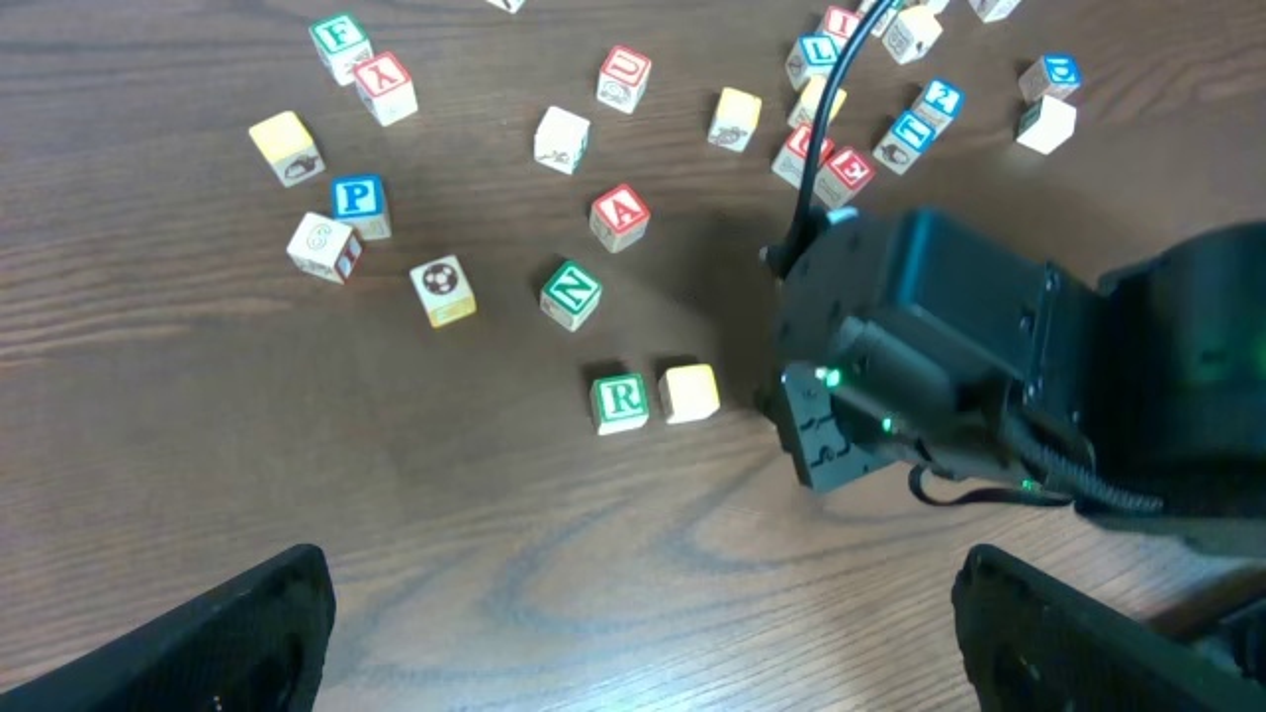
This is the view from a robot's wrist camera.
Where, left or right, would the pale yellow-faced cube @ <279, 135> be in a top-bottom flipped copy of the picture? left
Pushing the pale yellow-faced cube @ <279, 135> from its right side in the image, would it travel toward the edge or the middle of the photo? the edge
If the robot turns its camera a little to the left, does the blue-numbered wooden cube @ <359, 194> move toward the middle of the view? yes
